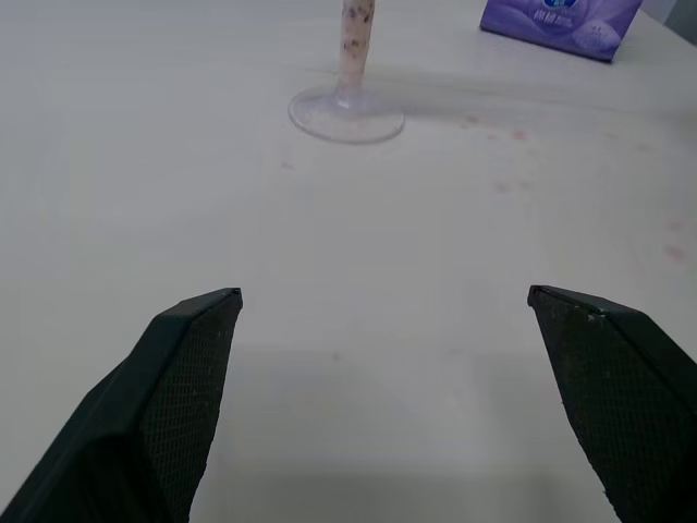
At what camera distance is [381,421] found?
0.112m

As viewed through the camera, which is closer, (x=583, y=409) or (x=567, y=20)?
(x=583, y=409)

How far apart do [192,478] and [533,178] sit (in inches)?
8.19

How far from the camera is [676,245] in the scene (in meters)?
0.190

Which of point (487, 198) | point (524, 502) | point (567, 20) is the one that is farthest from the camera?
point (567, 20)

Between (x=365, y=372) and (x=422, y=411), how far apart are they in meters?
0.019

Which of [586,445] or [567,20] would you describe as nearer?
[586,445]

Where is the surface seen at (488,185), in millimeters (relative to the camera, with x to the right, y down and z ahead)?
(71, -37, 209)

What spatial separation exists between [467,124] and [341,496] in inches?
8.78

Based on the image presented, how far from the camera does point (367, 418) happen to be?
0.111 m

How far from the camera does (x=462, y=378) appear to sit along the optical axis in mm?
122

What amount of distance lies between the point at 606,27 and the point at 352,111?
0.266 meters

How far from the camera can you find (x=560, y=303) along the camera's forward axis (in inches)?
3.48

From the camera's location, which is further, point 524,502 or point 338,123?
point 338,123

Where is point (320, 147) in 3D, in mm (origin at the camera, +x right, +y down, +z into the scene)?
(-12, -58, 217)

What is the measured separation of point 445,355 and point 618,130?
23.7cm

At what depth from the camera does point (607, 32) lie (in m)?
0.358

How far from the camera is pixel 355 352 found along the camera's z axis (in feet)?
0.414

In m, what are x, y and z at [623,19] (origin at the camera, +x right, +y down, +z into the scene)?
(0.230, -0.201, 0.351)

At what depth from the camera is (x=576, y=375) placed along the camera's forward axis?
0.272 feet

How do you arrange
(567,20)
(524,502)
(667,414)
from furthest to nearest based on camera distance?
(567,20)
(524,502)
(667,414)

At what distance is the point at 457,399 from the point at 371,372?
25mm

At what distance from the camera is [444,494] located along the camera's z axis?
0.322 ft
